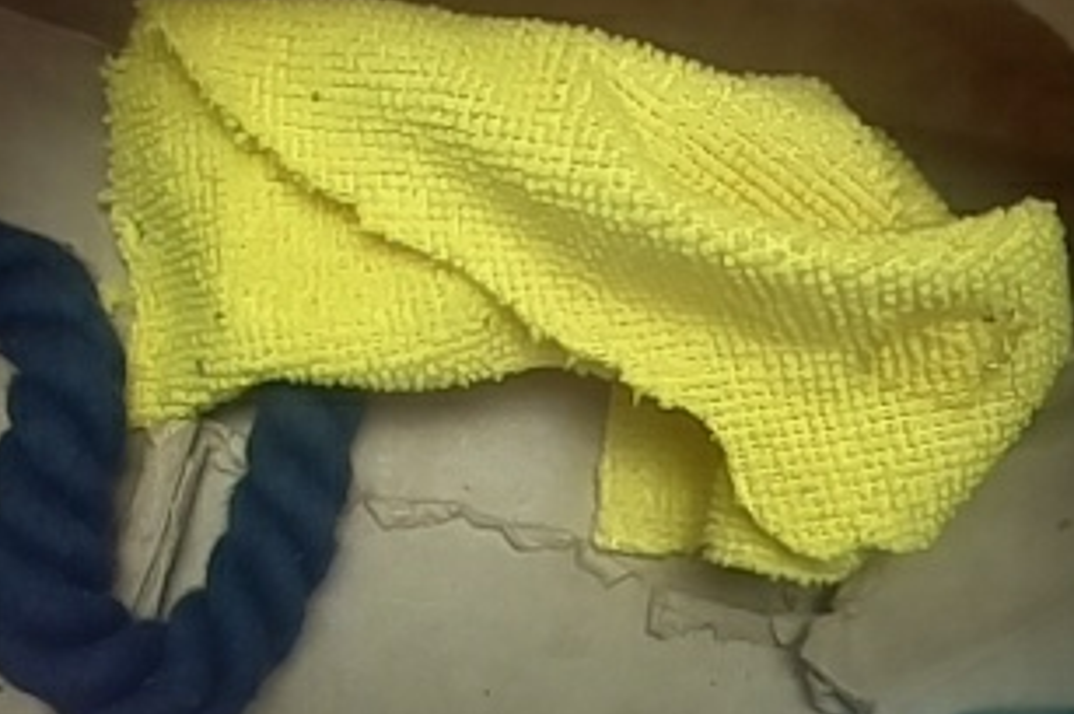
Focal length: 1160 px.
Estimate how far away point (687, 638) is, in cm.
17.3
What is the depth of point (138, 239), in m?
0.182
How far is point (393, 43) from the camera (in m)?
0.153
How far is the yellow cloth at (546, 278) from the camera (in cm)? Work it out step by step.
Physical size ≈ 13.7 cm
Edges: (110, 181), (1045, 389)
Apparent size = √((1045 - 110)² + (389 - 181)²) = 958 px
Depth = focal length · physical size / apparent size = 1160 · 13.7 / 958 = 16.6 cm
